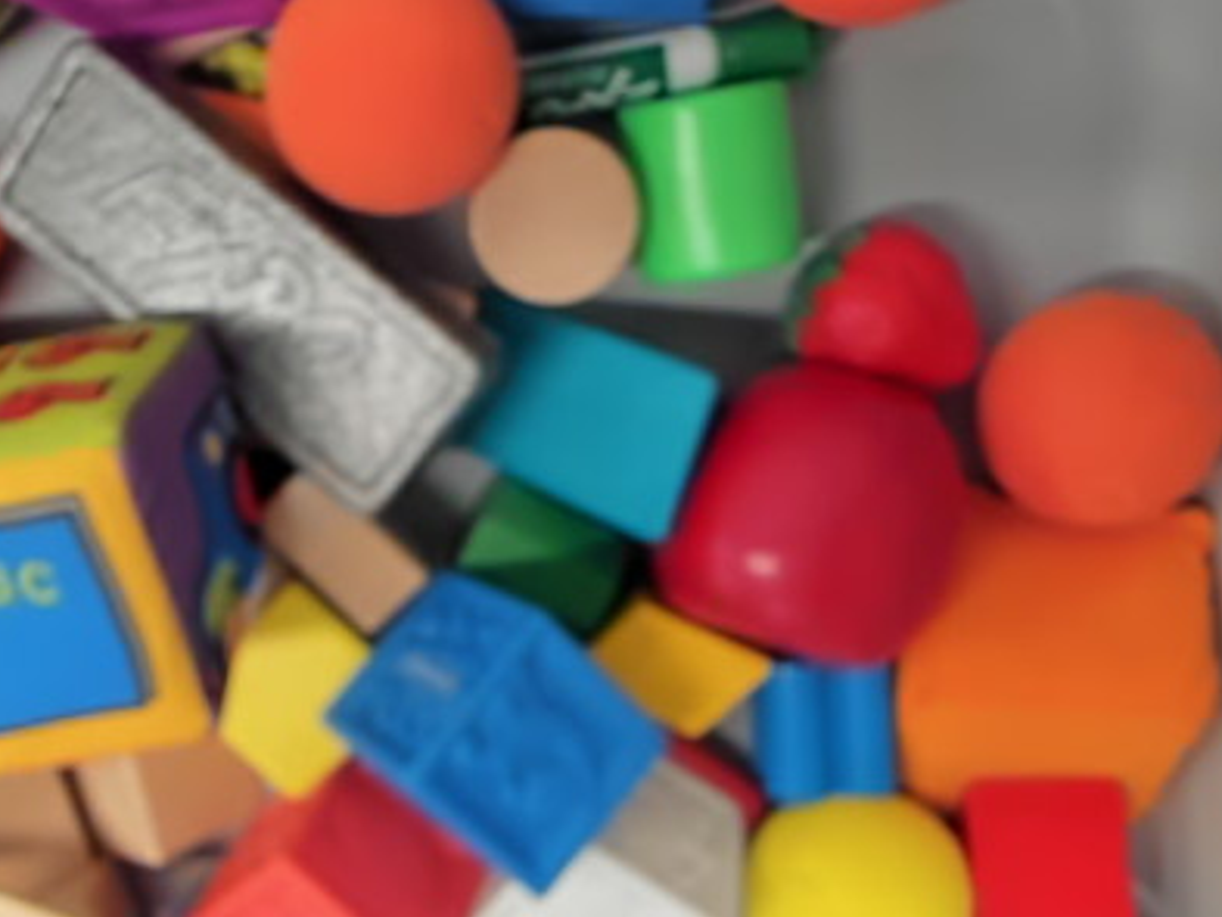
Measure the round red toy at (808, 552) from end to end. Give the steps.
True size ≈ 7.3 cm
Edges: (770, 648), (878, 380)
Apparent size = √((878 − 770)² + (648 − 380)²) = 289 px
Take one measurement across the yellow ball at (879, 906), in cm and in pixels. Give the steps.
True size ≈ 6.0 cm
Edges: (747, 906), (971, 906)
Apparent size = 971 − 747 = 224 px
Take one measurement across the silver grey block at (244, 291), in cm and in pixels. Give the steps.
True size ≈ 12.8 cm
Edges: (19, 122), (439, 438)
Apparent size = √((439 − 19)² + (438 − 122)²) = 526 px
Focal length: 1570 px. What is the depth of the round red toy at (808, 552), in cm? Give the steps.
Distance = focal length × true size ÷ apparent size = 1570 × 7.3 ÷ 289 = 39.7 cm
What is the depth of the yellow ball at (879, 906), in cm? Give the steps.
Distance = focal length × true size ÷ apparent size = 1570 × 6.0 ÷ 224 = 42.1 cm
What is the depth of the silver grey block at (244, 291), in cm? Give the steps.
Distance = focal length × true size ÷ apparent size = 1570 × 12.8 ÷ 526 = 38.2 cm
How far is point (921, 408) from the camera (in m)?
0.398
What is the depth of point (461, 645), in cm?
39.6
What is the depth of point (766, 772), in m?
0.442
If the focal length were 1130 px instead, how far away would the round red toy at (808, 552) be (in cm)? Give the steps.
Distance = focal length × true size ÷ apparent size = 1130 × 7.3 ÷ 289 = 28.5 cm
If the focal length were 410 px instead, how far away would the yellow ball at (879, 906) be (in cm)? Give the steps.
Distance = focal length × true size ÷ apparent size = 410 × 6.0 ÷ 224 = 11.0 cm
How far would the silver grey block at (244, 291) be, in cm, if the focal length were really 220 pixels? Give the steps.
Distance = focal length × true size ÷ apparent size = 220 × 12.8 ÷ 526 = 5.4 cm
